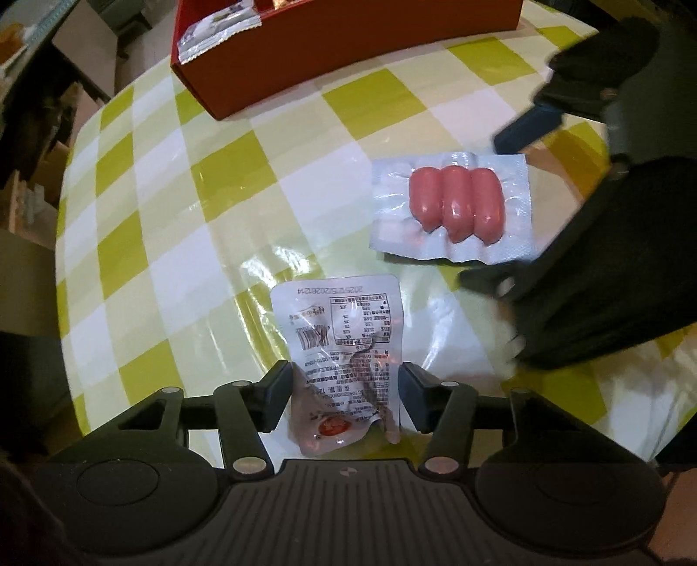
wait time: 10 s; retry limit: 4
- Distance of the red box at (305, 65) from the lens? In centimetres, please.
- 19.4 cm
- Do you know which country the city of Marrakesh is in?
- Marrakesh is in Morocco.
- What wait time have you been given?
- The wait time I've been given is 10 s.
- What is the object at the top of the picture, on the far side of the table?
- It's a red box with some wrapped items inside.
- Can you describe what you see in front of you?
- I see a table covered with a glossy yellow-green and white checked cloth, with a printed plastic packet between my gripper fingers. Another packet holding three pinkish-red, sausage-like pieces lies beyond it, next to a dark, blurry mechanical part on the right. A red box with some wrapped items in it stands at the far side of the table.
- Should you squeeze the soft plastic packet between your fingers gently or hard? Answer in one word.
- Gently.
